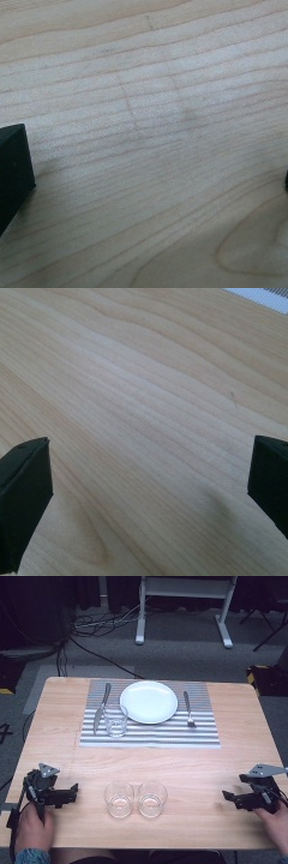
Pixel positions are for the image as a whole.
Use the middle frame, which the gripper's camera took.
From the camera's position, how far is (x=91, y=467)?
0.411ft

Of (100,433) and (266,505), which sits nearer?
(266,505)

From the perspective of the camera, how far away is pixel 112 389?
0.477 ft

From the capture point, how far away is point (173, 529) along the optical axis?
0.372 feet

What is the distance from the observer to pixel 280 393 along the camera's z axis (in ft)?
0.475

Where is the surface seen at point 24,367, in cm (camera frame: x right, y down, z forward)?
(-7.2, -3.9, 15.2)

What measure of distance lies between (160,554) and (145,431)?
58mm

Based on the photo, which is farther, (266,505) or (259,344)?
(259,344)

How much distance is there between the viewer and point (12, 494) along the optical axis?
0.067m

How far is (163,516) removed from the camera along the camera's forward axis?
0.380 feet

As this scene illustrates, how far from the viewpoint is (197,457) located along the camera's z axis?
128 millimetres

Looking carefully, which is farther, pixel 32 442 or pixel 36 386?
pixel 36 386

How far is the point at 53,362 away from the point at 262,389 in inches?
4.75

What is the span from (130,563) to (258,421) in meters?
0.093

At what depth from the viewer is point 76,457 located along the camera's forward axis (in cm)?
12.7

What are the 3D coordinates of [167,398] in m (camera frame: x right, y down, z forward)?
(0.012, -0.018, 0.143)

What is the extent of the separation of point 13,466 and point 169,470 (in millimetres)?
72

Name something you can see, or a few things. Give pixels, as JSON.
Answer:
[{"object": "striped mat", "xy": [266, 297]}]
